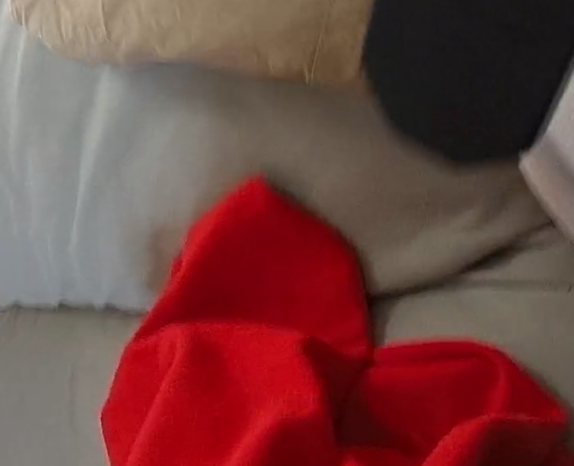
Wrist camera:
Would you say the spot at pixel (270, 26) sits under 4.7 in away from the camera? no
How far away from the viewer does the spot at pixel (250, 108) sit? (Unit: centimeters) Looks like 26.9 cm.
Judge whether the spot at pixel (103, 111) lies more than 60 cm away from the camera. no
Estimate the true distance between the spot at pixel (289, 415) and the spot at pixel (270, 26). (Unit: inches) About 5.0 in apart.
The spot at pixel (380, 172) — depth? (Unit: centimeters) 24.5 cm.
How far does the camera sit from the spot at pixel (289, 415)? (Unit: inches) 7.1 in, roughly.
